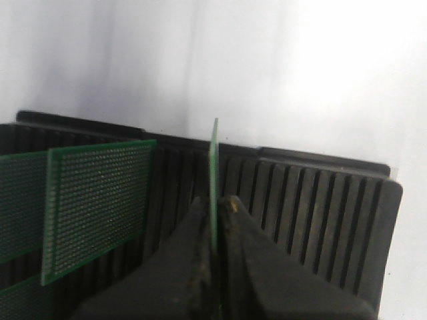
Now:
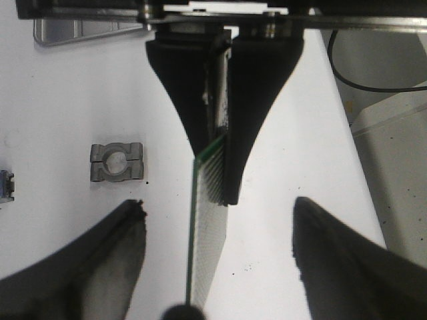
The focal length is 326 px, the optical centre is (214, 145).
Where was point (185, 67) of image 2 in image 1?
moved
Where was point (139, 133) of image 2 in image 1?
out of view
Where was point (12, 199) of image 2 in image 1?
out of view
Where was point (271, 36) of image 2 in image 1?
moved
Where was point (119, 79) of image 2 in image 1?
out of view
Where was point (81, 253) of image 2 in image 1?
on the gripper
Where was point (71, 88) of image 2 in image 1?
out of view
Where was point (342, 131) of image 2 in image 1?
out of view
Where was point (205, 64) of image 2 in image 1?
moved
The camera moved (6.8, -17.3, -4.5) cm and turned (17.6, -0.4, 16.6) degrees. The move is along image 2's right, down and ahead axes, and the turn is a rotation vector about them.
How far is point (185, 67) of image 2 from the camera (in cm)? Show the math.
Match in image 1: it moved, so can't triangulate
Depth by eye ≈ 11.0 cm
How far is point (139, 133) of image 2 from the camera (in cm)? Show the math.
Match in image 1: out of view, so can't triangulate
Depth by eye ≈ 35.1 cm
